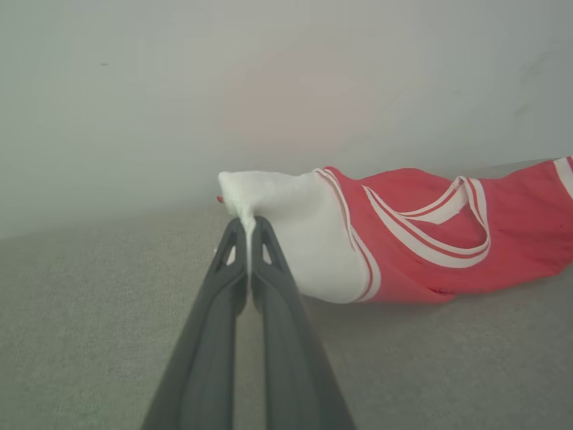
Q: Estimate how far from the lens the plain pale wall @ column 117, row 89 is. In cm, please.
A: About 41.9 cm.
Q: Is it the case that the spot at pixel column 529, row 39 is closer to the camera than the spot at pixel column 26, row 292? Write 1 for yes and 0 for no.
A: 0
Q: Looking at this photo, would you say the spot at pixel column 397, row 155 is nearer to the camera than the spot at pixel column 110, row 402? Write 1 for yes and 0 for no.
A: 0
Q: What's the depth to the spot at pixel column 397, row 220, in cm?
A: About 25.3 cm.
